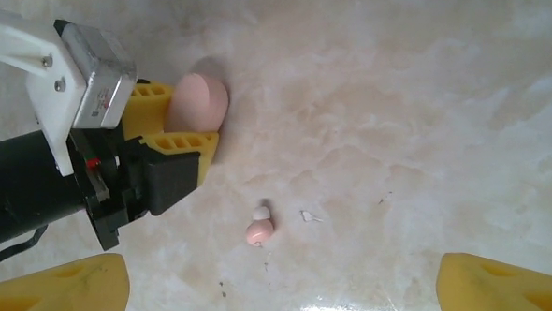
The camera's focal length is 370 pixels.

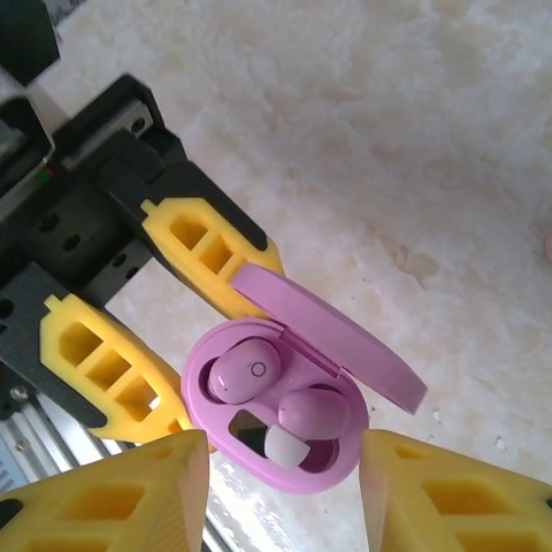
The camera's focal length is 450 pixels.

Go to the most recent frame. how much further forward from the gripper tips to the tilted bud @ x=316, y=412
approximately 2.9 centimeters
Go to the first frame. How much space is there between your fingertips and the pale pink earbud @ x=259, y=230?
approximately 16.3 centimeters
